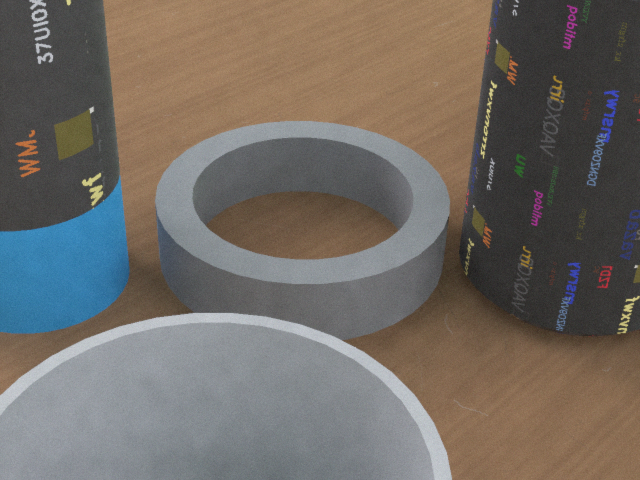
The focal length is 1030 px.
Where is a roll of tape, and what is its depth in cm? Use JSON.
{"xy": [303, 285], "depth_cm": 31.5}
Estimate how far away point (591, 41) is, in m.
0.273
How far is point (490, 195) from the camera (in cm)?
32.3
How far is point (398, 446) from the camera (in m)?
0.194
